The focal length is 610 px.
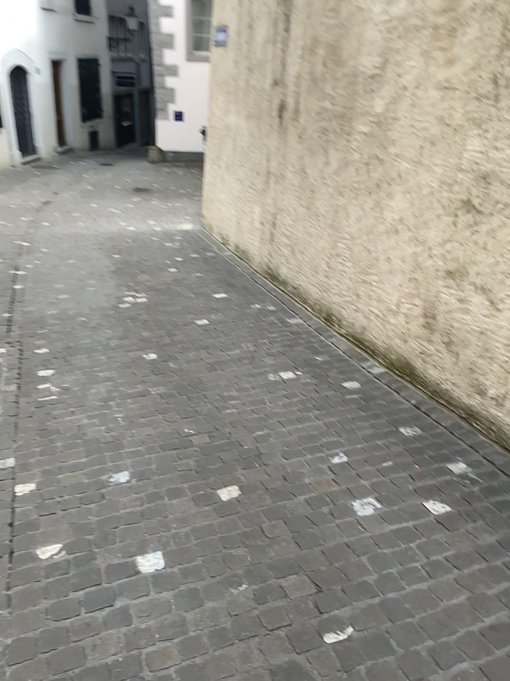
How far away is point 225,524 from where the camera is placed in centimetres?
238

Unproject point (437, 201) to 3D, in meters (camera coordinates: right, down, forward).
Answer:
(0.94, -0.72, 3.12)

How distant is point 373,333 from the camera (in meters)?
3.89

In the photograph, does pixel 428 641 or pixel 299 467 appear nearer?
pixel 428 641

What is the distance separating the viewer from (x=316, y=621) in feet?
6.14

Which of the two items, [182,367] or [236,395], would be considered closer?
[236,395]

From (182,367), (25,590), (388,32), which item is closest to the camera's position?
(25,590)

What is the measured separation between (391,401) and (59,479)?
5.84 ft

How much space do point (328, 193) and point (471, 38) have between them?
5.77ft

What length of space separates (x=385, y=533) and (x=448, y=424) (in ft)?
3.23

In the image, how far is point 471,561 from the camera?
6.88 feet

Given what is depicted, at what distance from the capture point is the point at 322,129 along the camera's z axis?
14.7 feet

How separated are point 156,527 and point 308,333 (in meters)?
2.50

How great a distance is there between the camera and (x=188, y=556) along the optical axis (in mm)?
2201

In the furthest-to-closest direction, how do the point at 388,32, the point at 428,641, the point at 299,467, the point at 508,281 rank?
the point at 388,32 > the point at 299,467 > the point at 508,281 > the point at 428,641

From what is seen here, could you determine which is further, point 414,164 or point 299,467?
point 414,164

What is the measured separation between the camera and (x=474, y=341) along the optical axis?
9.47 feet

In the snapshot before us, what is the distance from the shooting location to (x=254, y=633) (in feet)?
6.05

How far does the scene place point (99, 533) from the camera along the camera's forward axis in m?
2.35

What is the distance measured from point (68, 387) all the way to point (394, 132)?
247 cm

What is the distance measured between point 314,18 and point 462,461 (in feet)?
11.4

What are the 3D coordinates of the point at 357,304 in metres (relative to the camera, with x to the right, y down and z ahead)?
(0.69, -0.24, 4.11)

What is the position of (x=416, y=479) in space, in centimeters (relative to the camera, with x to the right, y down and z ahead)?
(70, 60, 262)
